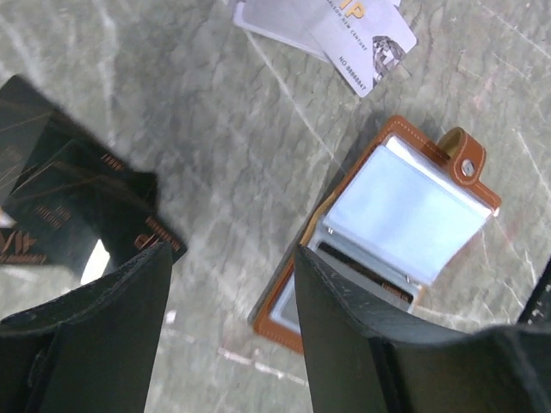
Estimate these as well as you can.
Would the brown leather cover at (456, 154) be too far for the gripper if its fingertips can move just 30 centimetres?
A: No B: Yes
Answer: A
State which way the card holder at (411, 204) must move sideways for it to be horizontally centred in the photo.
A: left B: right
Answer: A
